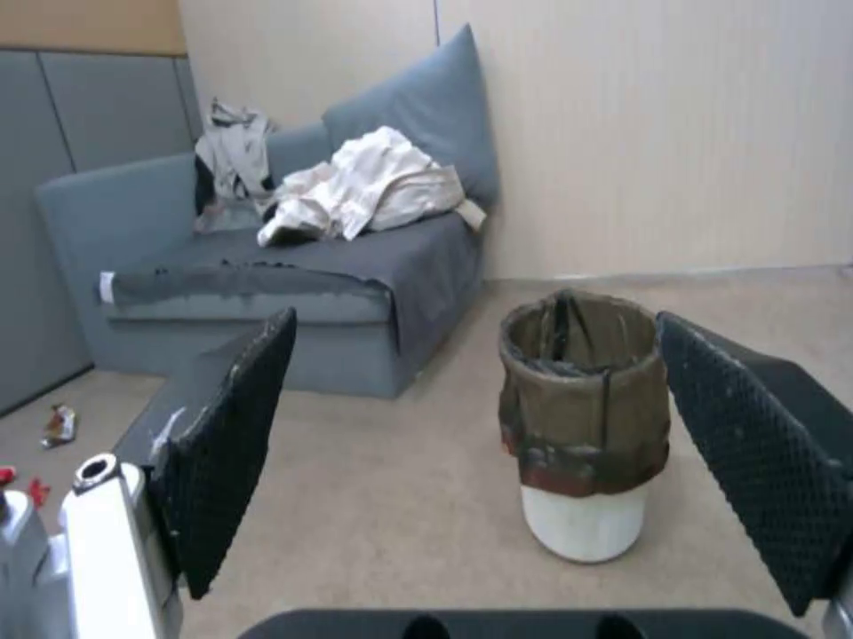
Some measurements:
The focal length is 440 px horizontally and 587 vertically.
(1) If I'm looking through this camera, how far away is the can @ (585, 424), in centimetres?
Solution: 58.4 cm or so.
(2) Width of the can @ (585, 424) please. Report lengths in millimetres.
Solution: About 242 mm.
